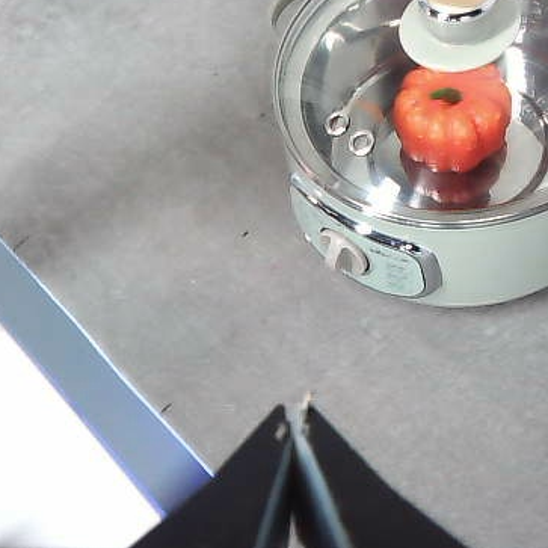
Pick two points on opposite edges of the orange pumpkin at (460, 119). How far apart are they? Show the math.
Physical size ≈ 7.5 cm
Edge pixels: (394, 122), (509, 117)
Size in the image = √((509 - 394)² + (122 - 117)²) = 115 px
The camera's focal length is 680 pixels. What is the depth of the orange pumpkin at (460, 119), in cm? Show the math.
Distance from the camera = focal length · physical size / size in the image = 680 · 7.5 / 115 = 44.3 cm
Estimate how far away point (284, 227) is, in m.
0.566
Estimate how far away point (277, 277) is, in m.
0.548
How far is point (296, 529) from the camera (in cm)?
11.8
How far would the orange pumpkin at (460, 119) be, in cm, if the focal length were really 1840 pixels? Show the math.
Distance from the camera = focal length · physical size / size in the image = 1840 · 7.5 / 115 = 120.0 cm
